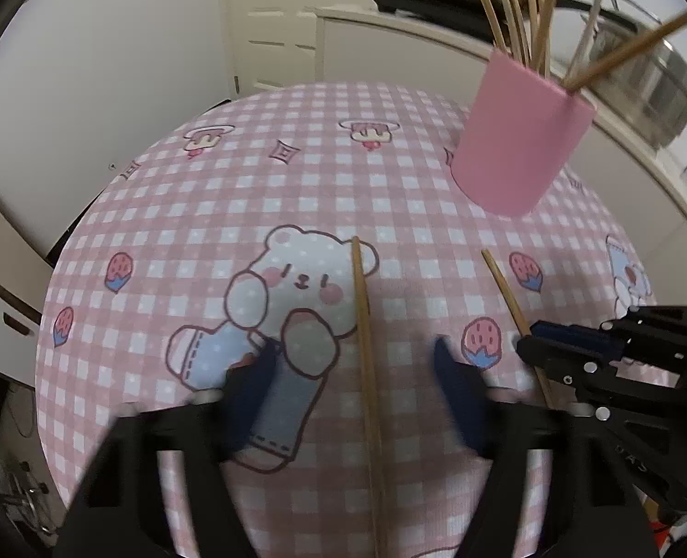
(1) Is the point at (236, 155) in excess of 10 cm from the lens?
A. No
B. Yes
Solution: B
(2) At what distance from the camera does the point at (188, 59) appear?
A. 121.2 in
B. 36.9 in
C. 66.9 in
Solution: B
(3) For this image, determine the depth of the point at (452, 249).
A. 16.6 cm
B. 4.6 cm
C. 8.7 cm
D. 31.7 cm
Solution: A
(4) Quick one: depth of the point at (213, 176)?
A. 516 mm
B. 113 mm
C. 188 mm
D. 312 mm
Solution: C
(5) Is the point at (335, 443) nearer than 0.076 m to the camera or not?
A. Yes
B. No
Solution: B
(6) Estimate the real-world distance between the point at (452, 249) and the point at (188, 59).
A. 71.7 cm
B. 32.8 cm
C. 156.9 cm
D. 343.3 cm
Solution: C
